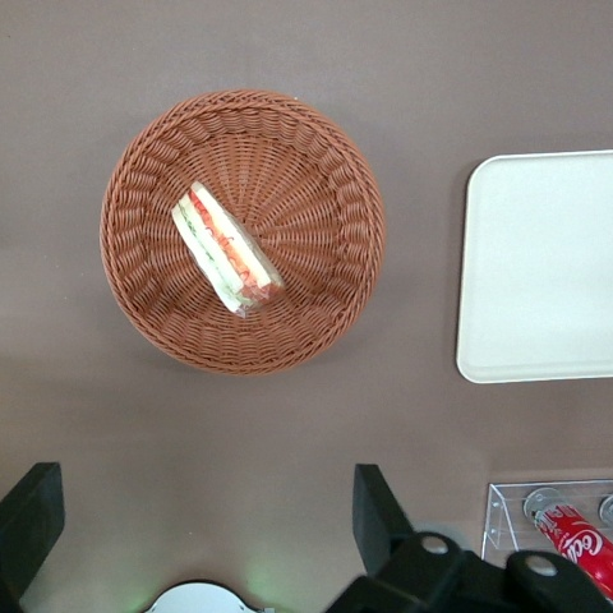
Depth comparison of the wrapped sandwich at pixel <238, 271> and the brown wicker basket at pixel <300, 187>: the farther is the brown wicker basket.
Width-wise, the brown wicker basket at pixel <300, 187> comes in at 28.9 cm.
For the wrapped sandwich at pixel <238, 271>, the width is 5.5 cm.
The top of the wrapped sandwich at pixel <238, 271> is 12.7 cm above the table.
